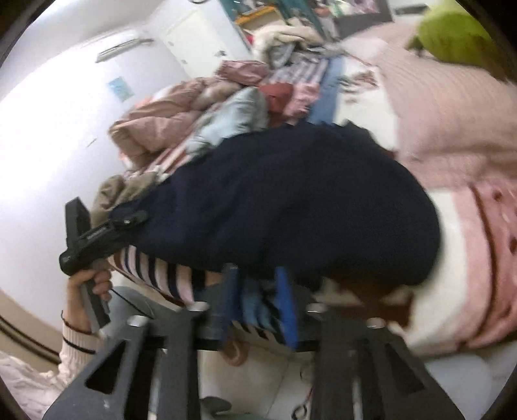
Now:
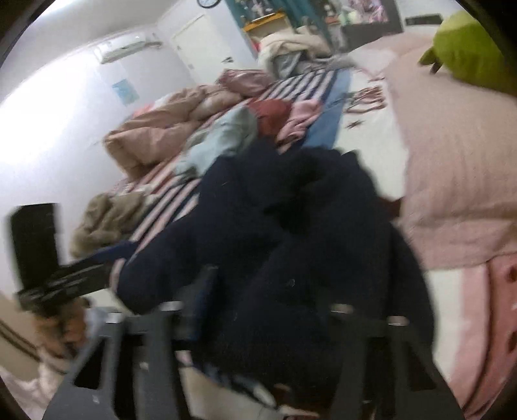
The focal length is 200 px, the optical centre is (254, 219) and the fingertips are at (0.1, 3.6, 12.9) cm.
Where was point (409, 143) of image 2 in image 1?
[399, 111]
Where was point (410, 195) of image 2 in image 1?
[402, 143]
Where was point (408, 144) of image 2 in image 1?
[398, 111]
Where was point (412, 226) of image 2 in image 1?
[406, 161]
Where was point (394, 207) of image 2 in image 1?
[390, 152]
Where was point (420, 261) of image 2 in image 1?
[417, 183]
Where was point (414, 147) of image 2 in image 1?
[402, 111]
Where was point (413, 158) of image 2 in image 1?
[403, 121]
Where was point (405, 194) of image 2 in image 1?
[398, 145]
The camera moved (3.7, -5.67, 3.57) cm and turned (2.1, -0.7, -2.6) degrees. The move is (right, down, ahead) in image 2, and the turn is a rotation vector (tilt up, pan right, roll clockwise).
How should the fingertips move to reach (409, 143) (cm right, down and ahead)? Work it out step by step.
Same point in image 1: (399, 111)
Lens distortion: too large to triangulate
Depth by eye ≈ 18.9 cm
Right of the camera ≈ 20.3 cm
Down from the camera ≈ -9.9 cm
Offset = (right, down, depth) - fingertips = (20.3, -9.9, 18.9) - (0.1, 3.6, 12.9) = (20.2, -13.5, 6.0) cm
Between the fingers? no
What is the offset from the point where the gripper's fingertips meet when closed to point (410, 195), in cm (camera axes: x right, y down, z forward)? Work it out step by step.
Same point in image 1: (402, 143)
Lens distortion: too large to triangulate
Depth by eye ≈ 15.5 cm
Right of the camera ≈ 15.7 cm
Down from the camera ≈ -2.4 cm
Offset = (right, down, depth) - fingertips = (15.7, -2.4, 15.5) - (0.1, 3.6, 12.9) = (15.6, -6.0, 2.6) cm
Between the fingers? no
